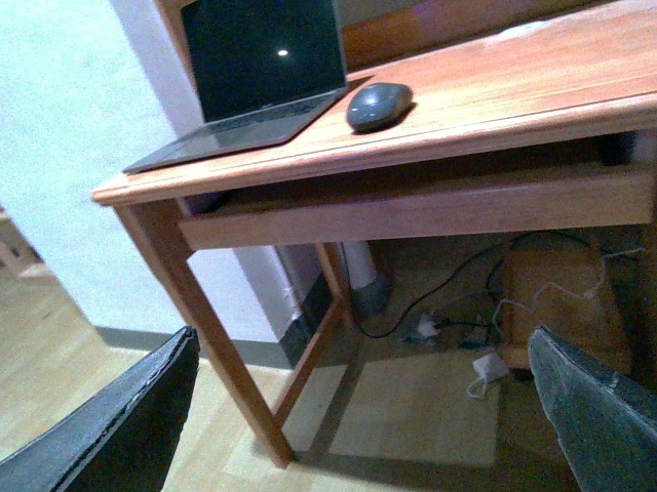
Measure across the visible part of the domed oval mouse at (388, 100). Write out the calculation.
True span ≈ 7.4 cm
Edges: (347, 121), (411, 89)
Apparent span = √((411 − 347)² + (121 − 89)²) = 72 px
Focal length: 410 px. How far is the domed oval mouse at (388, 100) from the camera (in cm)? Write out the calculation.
Distance from the camera = focal length × true span / apparent span = 410 × 7.4 / 72 = 42.1 cm
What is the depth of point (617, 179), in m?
0.32
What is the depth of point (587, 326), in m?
0.90
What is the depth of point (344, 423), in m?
1.03
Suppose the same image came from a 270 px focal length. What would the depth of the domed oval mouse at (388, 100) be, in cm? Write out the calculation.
Distance from the camera = focal length × true span / apparent span = 270 × 7.4 / 72 = 27.8 cm
